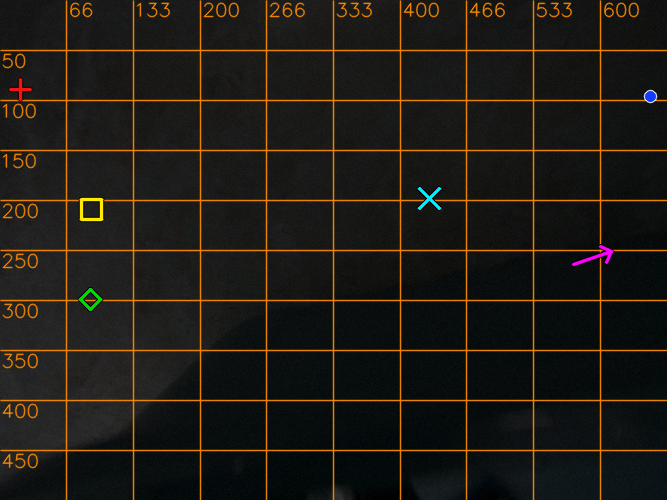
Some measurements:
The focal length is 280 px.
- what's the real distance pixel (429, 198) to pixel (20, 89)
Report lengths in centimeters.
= 12.6
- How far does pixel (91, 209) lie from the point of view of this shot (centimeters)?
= 8.9
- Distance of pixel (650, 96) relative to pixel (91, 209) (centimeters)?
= 16.5
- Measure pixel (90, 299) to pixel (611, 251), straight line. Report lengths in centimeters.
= 16.7
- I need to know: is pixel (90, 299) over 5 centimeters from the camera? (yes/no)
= Yes.
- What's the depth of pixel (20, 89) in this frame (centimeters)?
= 8.3
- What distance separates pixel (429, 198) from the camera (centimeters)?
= 8.4
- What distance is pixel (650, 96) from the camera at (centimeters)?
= 7.6
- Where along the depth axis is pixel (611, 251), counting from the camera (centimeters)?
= 8.3
